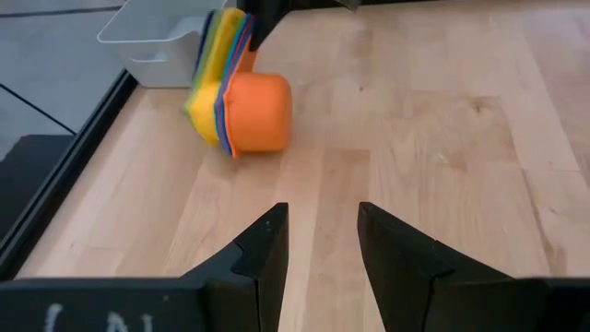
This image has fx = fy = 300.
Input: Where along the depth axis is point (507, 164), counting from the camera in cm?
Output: 28.1
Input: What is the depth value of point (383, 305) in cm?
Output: 8.5
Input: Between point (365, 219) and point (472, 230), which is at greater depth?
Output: point (472, 230)
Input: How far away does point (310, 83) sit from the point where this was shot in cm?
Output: 38.7
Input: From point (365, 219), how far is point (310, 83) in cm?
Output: 31.9
